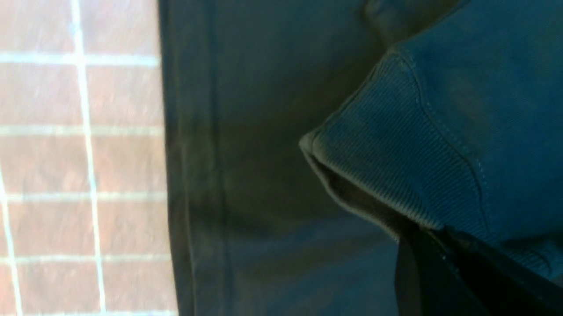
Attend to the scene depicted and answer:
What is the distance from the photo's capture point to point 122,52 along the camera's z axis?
0.212 metres

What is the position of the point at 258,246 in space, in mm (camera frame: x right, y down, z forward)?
(-15, 52, 245)

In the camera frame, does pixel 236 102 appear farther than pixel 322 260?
No

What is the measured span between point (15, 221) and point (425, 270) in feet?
0.749

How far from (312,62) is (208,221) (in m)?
0.111

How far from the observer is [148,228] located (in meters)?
0.235

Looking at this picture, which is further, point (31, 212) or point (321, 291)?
point (321, 291)

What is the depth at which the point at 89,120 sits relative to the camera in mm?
218

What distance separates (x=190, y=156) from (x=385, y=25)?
0.131 meters

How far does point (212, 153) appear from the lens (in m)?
0.227

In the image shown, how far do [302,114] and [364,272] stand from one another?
0.363 ft

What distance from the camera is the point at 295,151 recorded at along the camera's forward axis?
9.09 inches

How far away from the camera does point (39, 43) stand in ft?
0.681

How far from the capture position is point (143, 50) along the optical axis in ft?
0.698

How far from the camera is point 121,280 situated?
241 millimetres

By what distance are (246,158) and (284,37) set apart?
0.232ft

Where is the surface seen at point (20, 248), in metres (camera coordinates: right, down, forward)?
(-0.152, 0.050, 0.231)

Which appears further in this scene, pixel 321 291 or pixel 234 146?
pixel 321 291

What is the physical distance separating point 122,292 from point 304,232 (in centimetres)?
11.7

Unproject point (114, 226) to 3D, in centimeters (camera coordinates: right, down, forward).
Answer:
(-9.8, 3.7, 23.3)

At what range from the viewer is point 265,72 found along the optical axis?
221 mm
